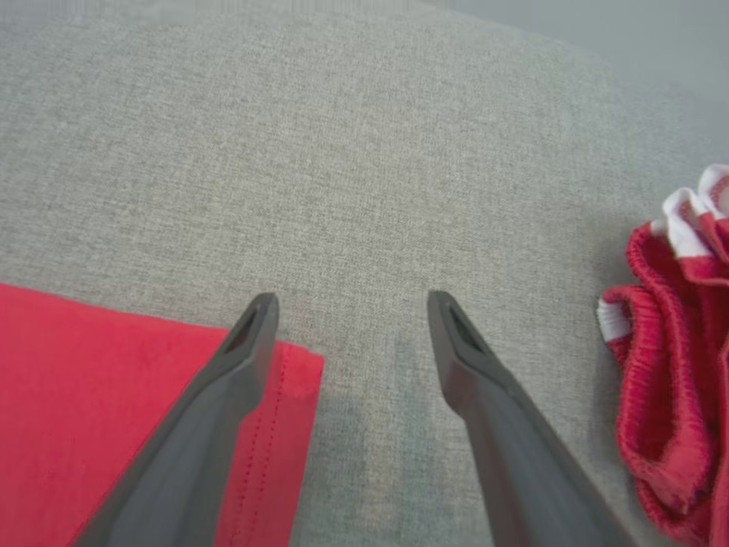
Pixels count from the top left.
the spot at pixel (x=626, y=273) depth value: 187 mm
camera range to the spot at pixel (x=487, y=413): 72 mm
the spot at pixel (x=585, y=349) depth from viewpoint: 168 mm
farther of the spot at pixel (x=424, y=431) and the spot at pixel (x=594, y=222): The spot at pixel (x=594, y=222)
